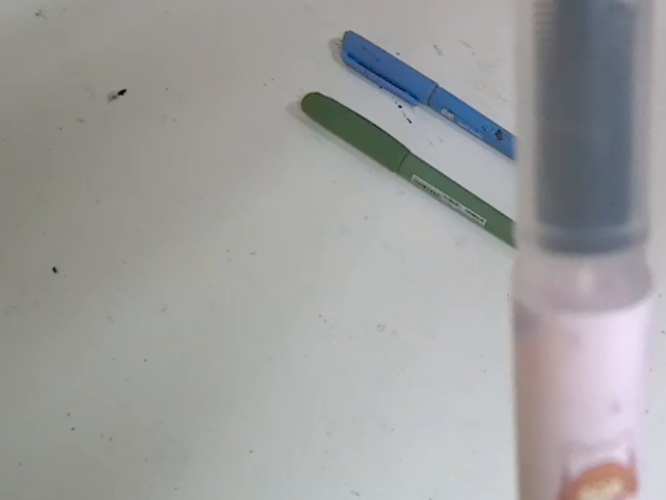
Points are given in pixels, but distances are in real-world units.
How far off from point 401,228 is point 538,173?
301 mm

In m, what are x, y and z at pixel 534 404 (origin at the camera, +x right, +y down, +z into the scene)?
(0.015, 0.011, 0.054)

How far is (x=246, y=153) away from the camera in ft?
1.197

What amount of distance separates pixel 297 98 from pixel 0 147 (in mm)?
122

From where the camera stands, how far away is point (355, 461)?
29.7 cm

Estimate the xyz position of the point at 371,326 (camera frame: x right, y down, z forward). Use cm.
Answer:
(2.0, 3.1, 32.3)

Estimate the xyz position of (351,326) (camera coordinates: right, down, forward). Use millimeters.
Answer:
(11, 30, 323)

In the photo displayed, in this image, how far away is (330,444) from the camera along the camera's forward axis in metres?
0.299

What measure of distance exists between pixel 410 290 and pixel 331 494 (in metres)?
0.087

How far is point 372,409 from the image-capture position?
306mm

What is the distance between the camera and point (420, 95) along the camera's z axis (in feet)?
1.254

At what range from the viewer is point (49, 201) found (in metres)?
0.347

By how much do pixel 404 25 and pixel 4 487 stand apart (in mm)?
271

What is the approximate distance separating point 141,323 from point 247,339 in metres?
0.039

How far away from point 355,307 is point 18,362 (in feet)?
0.392

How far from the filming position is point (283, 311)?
32.6 cm

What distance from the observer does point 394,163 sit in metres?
0.360

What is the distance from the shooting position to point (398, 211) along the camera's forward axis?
1.159ft
